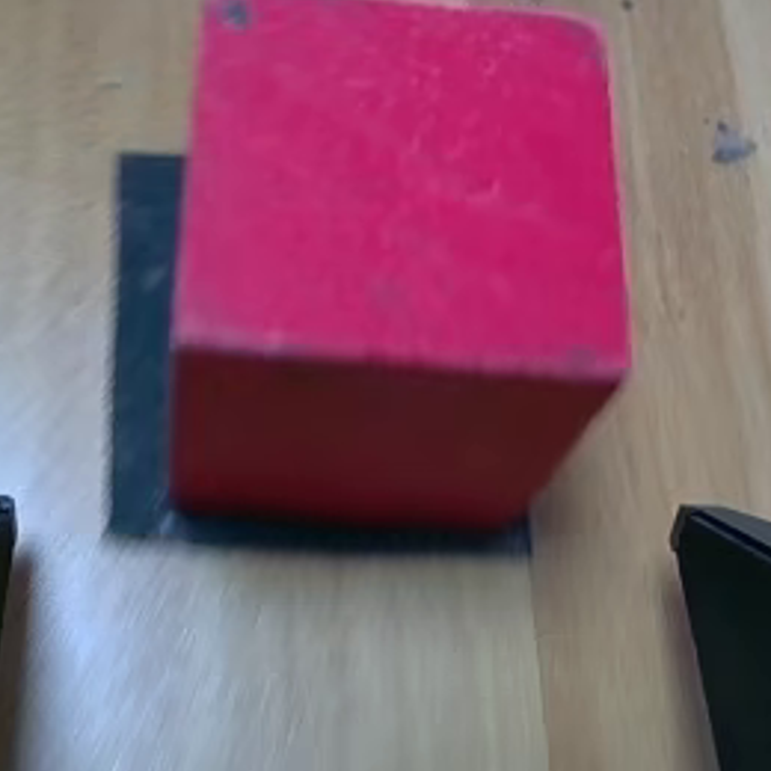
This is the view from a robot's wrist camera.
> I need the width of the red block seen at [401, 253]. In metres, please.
0.04
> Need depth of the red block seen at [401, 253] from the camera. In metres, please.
0.11
